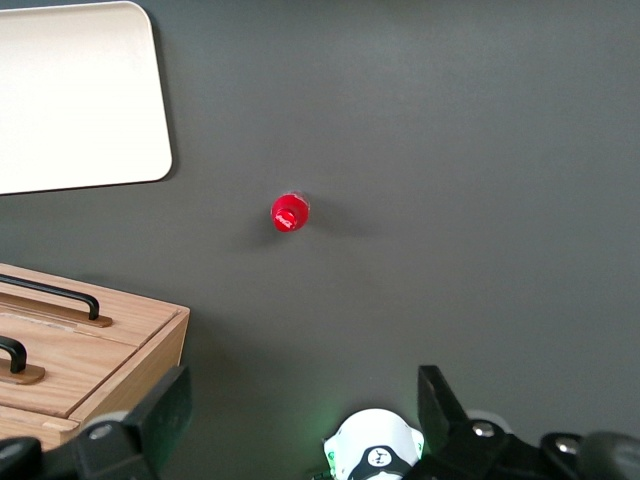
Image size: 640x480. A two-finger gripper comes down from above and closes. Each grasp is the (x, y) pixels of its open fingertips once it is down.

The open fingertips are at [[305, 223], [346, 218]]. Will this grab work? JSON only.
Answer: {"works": false, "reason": "misses"}

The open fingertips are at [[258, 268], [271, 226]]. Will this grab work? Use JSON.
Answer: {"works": false, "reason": "finger_hits_object"}

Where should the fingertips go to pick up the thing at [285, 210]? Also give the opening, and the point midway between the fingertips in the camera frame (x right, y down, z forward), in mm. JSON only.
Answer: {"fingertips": [[288, 196], [292, 235]], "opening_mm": 52, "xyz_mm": [-45, -31, 508]}

